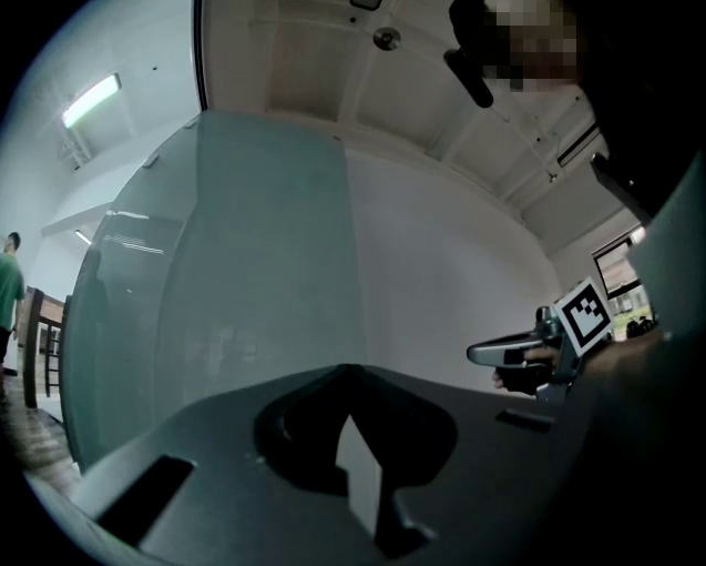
(1) If I'm looking through this camera, how far away is the point at <350, 278>, in centimeters? No need to be exact. Tell me briefly.
Solution: Roughly 53 cm from the viewpoint.
(2) If I'm looking through this camera, how far away is the point at <411, 193>, in centimeters? No need to be exact. Tell me briefly.
Solution: Roughly 108 cm from the viewpoint.
(3) If I'm looking through this camera, how far away is the point at <422, 185>, in centimeters? No need to be exact. Tell me briefly.
Solution: Roughly 118 cm from the viewpoint.
(4) If I'm looking through this camera, how far away is the point at <279, 326>, in centimeters? No need to be exact. Tell me briefly.
Solution: Roughly 40 cm from the viewpoint.
(5) If I'm looking through this camera, how far away is the point at <215, 179>, in centimeters? No need to be exact. Tell me briefly.
Solution: Roughly 45 cm from the viewpoint.
(6) If I'm looking through this camera, how far away is the point at <340, 312>, in centimeters? No need to be exact. Tell me briefly.
Solution: Roughly 48 cm from the viewpoint.
(7) how far away is the point at <255, 172> from the camera in this shot
(in centimeters) No need to be exact. Tell me briefly.
Solution: Around 52 cm.
